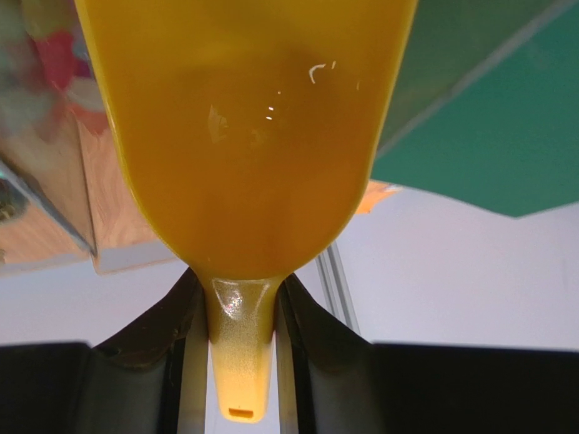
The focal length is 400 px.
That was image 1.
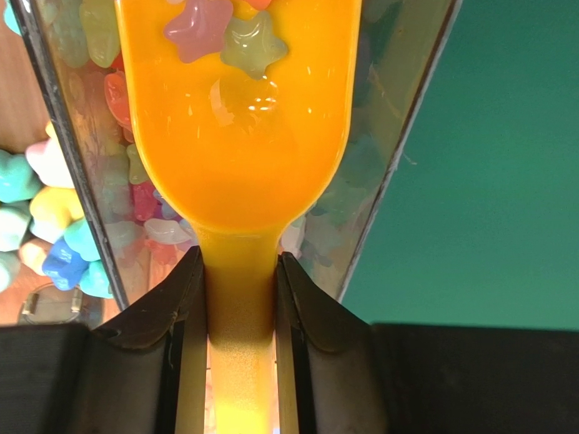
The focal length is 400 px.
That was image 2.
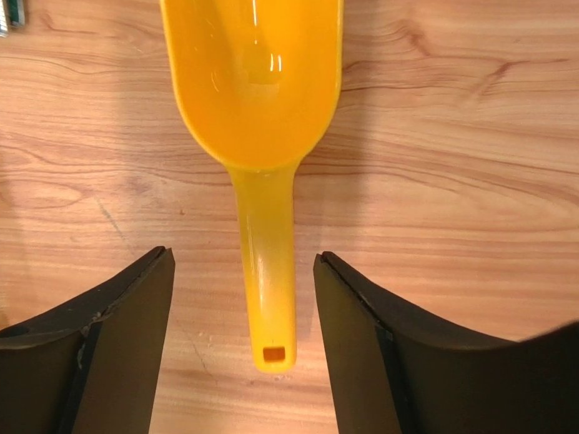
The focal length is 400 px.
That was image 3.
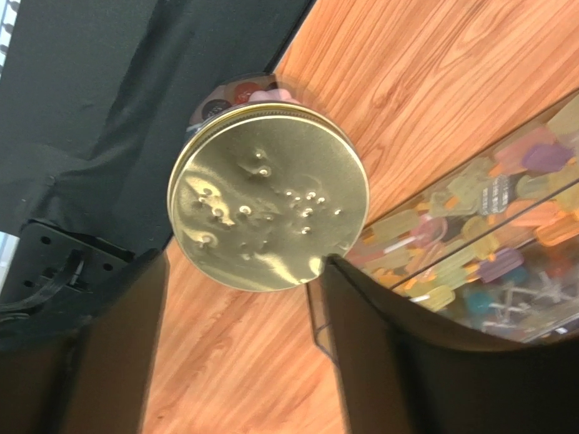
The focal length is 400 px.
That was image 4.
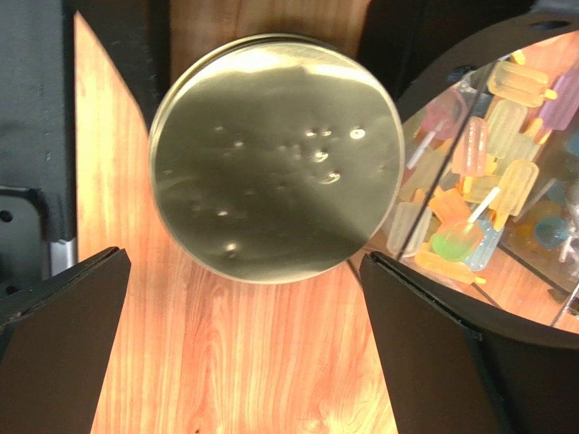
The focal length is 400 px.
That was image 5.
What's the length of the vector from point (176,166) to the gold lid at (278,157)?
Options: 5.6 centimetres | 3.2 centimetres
3.2 centimetres
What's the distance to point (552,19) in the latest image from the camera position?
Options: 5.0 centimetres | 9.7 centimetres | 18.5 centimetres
9.7 centimetres
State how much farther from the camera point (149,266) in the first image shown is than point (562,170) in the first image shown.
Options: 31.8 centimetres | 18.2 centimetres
31.8 centimetres
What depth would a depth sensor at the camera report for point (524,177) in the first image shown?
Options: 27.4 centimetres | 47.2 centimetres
27.4 centimetres
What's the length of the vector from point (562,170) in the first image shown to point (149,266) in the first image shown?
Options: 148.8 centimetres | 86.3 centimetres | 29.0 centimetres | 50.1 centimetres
50.1 centimetres
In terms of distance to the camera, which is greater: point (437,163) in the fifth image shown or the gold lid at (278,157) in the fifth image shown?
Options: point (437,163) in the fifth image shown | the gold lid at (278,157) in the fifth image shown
point (437,163) in the fifth image shown
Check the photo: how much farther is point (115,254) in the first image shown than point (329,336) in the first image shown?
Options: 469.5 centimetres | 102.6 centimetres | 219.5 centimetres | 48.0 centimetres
48.0 centimetres
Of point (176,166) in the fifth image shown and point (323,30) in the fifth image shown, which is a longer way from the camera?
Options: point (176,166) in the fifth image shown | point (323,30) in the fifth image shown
point (323,30) in the fifth image shown
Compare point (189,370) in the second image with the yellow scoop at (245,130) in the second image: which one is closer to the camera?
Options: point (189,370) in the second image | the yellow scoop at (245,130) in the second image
point (189,370) in the second image
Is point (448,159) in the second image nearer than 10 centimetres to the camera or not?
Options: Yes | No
No
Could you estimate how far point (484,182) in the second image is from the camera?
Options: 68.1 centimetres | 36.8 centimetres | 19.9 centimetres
19.9 centimetres
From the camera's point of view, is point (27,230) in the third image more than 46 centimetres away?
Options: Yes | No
No
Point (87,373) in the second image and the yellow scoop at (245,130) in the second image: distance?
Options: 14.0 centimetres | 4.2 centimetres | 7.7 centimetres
7.7 centimetres
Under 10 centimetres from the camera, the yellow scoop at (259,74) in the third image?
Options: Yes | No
No
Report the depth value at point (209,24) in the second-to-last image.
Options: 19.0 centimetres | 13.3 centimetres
19.0 centimetres
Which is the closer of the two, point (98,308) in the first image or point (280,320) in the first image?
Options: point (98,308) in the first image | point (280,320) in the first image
point (280,320) in the first image
